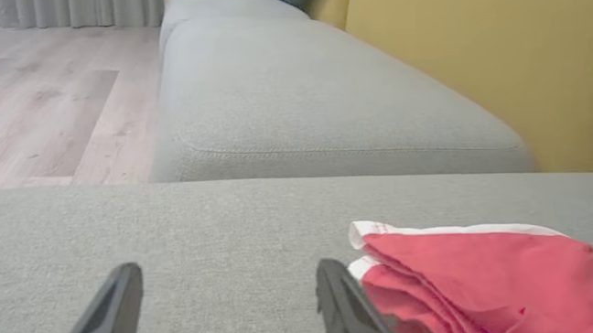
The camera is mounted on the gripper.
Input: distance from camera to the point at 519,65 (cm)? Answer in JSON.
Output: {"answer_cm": 82.8}
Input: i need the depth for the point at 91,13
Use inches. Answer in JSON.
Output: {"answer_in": 133.9}
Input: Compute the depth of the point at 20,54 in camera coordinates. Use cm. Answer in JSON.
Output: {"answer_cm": 247.0}
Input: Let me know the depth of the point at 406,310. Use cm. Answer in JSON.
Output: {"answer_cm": 19.9}
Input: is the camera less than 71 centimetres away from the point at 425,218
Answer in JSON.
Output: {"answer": true}
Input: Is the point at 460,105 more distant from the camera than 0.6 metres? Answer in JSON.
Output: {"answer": true}
